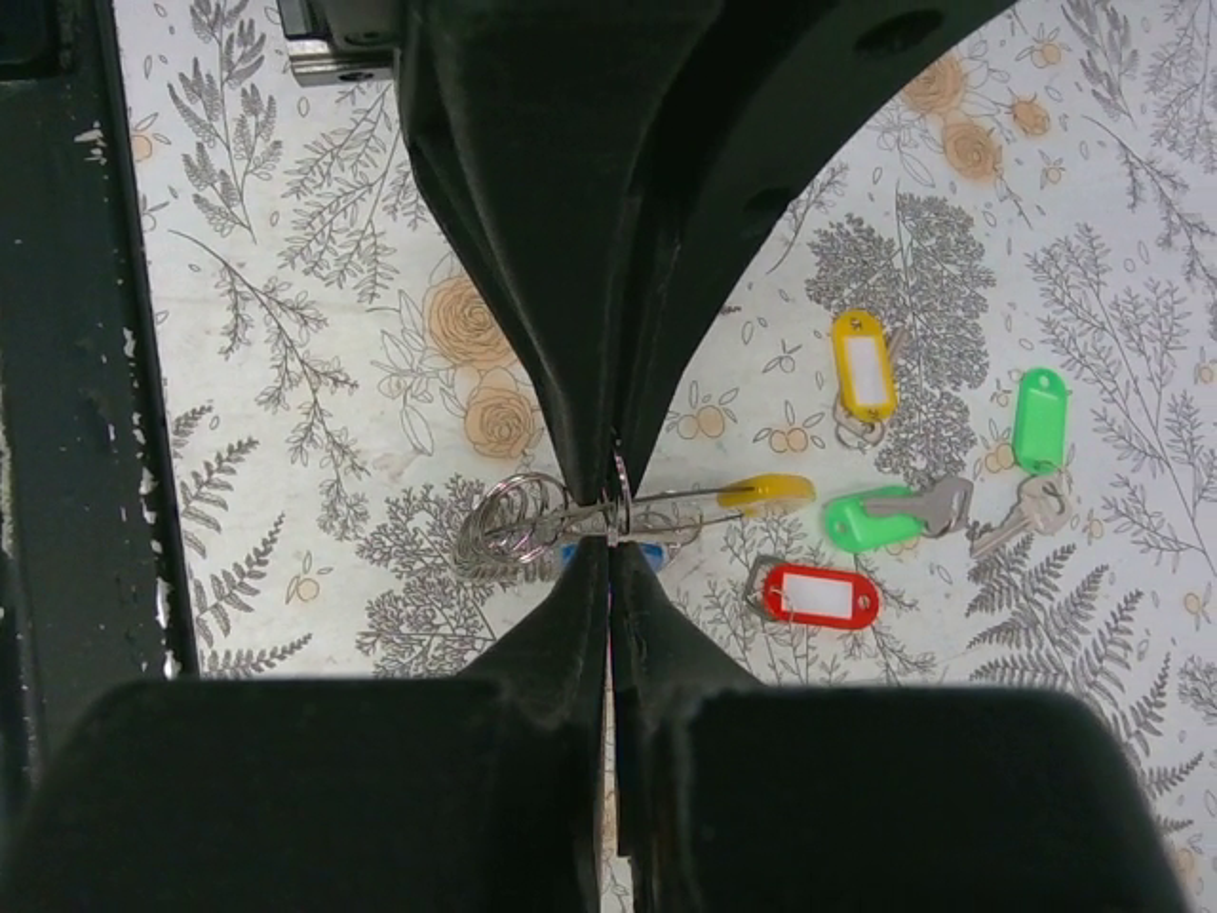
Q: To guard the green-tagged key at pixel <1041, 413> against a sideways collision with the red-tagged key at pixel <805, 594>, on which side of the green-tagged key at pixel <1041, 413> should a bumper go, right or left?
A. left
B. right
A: A
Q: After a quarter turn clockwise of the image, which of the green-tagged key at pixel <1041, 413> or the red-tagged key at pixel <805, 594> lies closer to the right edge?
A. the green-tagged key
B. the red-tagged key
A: A
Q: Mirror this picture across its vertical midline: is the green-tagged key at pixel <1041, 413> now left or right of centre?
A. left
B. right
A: A
